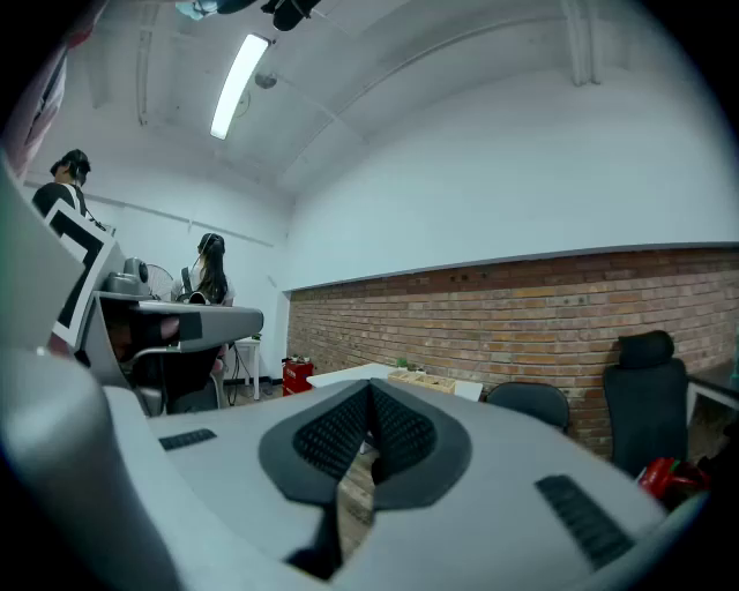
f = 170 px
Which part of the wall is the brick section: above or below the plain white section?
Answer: Below the white section
Tell which is farther away: the spot seen at (x=422, y=380) or pixel (x=306, y=171).
Answer: Pixel (x=306, y=171)
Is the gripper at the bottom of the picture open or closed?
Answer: Nearly closed, tips touching
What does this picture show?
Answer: A fisheye view past a gripper's dark fingers into a white-ceilinged room with a part-brick wall, black chairs, a white table and two people standing on the left.
